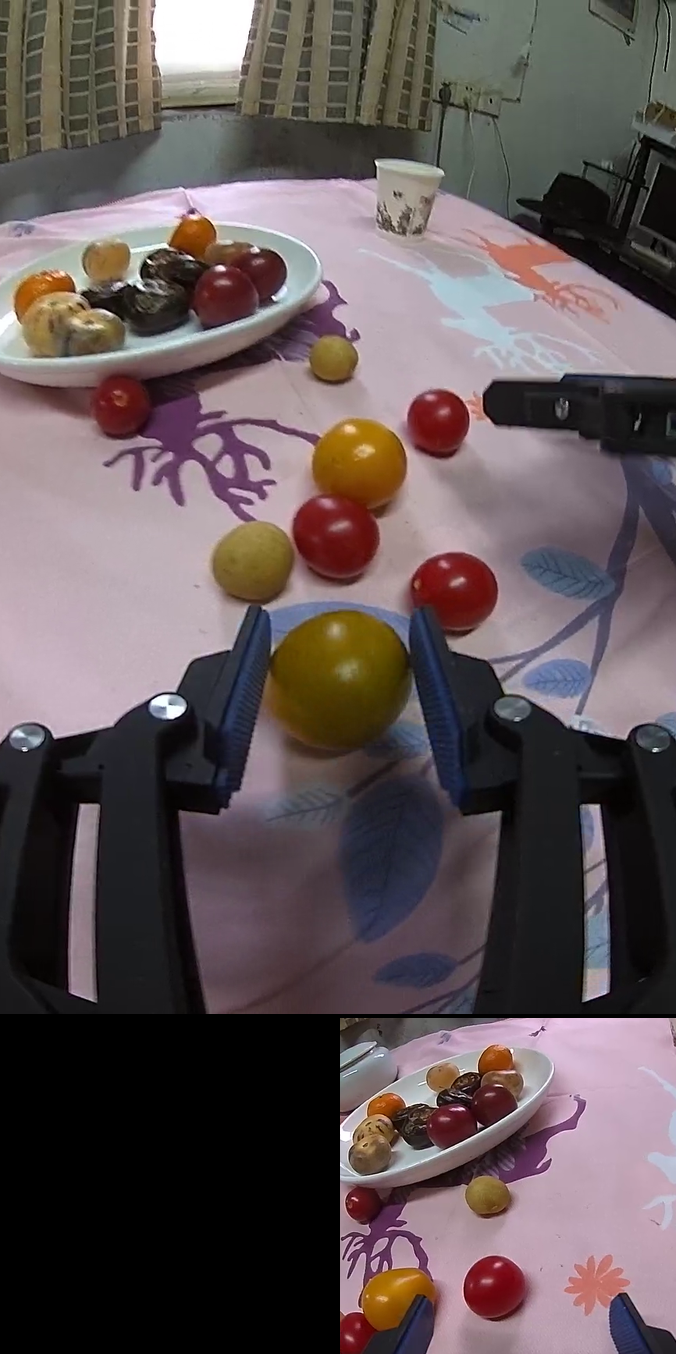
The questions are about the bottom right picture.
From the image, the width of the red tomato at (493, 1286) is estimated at 3.2 cm.
